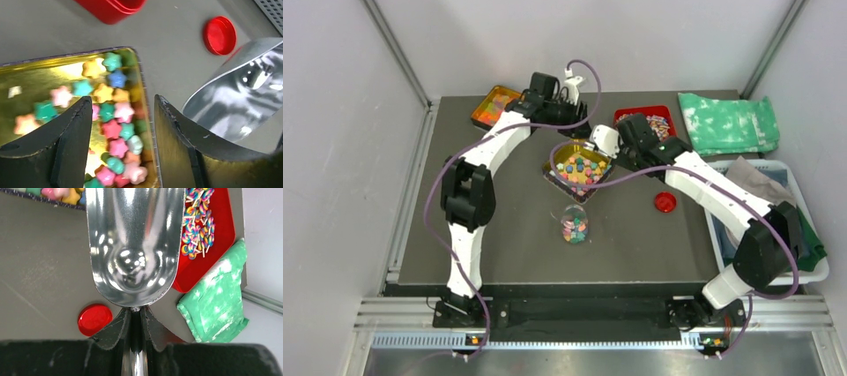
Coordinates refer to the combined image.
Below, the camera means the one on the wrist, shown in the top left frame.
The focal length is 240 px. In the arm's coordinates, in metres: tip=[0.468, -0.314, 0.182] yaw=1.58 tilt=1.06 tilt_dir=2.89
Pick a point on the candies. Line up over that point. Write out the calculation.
Candies: pixel (118, 127)
Going straight down, the gripper lands at: (68, 102)
Error right in the picture ≈ 0.059 m
Error up in the picture ≈ -0.031 m
Picture right, in the arm's axes = (cos(yaw), sin(yaw)) = (cos(1.58), sin(1.58)) = (-0.009, 1.000)
Picture up, in the arm's axes = (-sin(yaw), cos(yaw)) = (-1.000, -0.009)
Move = error right * picture right + error up * picture up = 0.059 * (-0.009, 1.000) + (-0.031) * (-1.000, -0.009) = (0.030, 0.059) m
Goal = tip + move = (0.468, -0.314) + (0.030, 0.059) = (0.498, -0.255) m
Length of the move = sqrt(0.030^2 + 0.059^2) = 0.066 m
Already lined up (within 0.02 m)? 0.066 >= 0.02, so no
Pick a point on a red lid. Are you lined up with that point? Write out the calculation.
Red lid: pixel (219, 35)
Going straight down, the gripper lands at: (68, 102)
Error right in the picture ≈ 0.249 m
Error up in the picture ≈ 0.111 m
Picture right, in the arm's axes = (cos(yaw), sin(yaw)) = (cos(1.58), sin(1.58)) = (-0.009, 1.000)
Picture up, in the arm's axes = (-sin(yaw), cos(yaw)) = (-1.000, -0.009)
Move = error right * picture right + error up * picture up = 0.249 * (-0.009, 1.000) + 0.111 * (-1.000, -0.009) = (-0.113, 0.248) m
Goal = tip + move = (0.468, -0.314) + (-0.113, 0.248) = (0.355, -0.066) m
Length of the move = sqrt((-0.113)^2 + 0.248^2) = 0.273 m
Lined up (within 0.02 m)? 0.273 >= 0.02, so no
